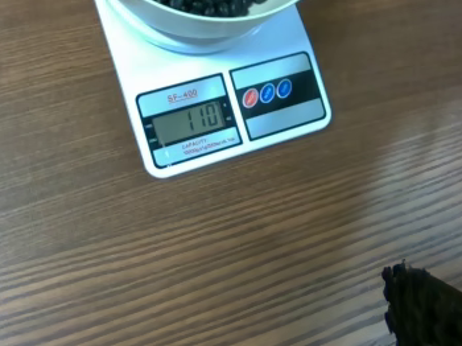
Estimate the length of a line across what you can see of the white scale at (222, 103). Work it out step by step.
Real size: about 15.1 cm
Edges: (117, 74), (301, 20)
Size in the image = sqrt((301 - 117)^2 + (74 - 20)^2) = 192 px
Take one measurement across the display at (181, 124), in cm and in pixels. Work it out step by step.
Real size: about 5.1 cm
Edges: (155, 133), (221, 112)
Size in the image = sqrt((221 - 155)^2 + (133 - 112)^2) = 69 px
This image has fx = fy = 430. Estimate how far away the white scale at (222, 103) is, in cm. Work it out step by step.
Distance = focal length * real size / size in the image = 430 * 15.1 / 192 = 33.8 cm
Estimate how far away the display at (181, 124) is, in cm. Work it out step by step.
Distance = focal length * real size / size in the image = 430 * 5.1 / 69 = 31.8 cm
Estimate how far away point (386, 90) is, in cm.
37.0
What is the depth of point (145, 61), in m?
0.310
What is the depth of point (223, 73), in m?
0.320
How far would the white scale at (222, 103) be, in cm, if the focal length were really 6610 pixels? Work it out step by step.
Distance = focal length * real size / size in the image = 6610 * 15.1 / 192 = 519.8 cm
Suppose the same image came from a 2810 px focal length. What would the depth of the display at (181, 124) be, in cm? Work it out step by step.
Distance = focal length * real size / size in the image = 2810 * 5.1 / 69 = 207.7 cm
